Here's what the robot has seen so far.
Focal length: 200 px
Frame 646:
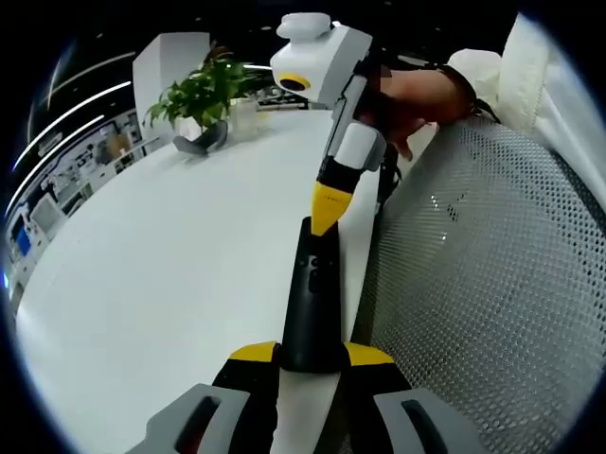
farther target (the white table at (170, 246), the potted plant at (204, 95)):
potted plant
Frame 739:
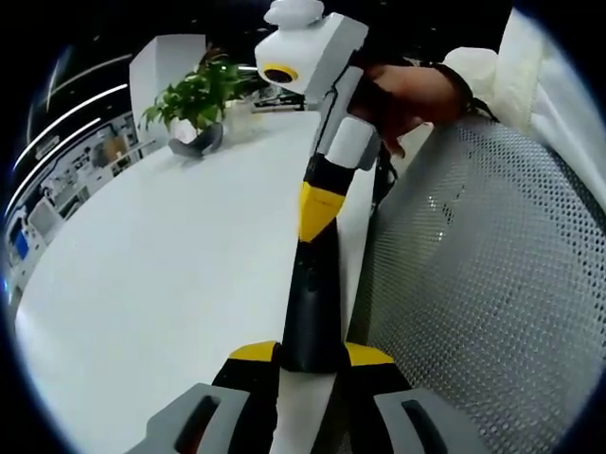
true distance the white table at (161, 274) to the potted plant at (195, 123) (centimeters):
53.7
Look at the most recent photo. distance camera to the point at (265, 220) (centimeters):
22.9
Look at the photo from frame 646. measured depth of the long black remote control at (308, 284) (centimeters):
14.3
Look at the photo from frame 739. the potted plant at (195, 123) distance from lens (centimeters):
45.7
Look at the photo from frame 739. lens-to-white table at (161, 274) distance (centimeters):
16.7
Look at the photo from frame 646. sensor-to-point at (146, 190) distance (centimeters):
33.9
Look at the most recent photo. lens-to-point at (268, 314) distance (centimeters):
14.3
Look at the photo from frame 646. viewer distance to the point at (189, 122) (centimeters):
47.9
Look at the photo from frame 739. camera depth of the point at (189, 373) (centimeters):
10.1
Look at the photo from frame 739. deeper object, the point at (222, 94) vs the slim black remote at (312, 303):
point at (222, 94)
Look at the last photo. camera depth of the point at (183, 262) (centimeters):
18.1
